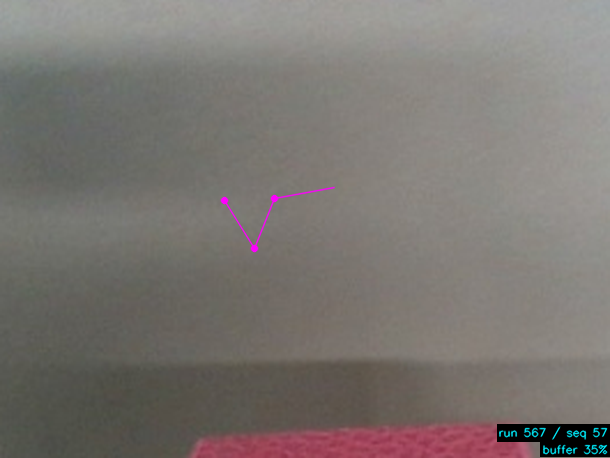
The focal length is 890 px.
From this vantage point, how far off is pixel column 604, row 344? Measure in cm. 20 cm
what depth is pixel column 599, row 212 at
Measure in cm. 20 cm
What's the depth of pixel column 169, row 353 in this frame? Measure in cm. 22 cm
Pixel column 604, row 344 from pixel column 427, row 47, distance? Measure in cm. 8 cm
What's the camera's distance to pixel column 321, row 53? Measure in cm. 20 cm
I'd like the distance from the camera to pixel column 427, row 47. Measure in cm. 19 cm
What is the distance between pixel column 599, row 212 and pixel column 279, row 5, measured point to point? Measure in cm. 8 cm
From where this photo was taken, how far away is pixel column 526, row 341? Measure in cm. 21 cm
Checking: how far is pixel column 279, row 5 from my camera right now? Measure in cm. 20 cm
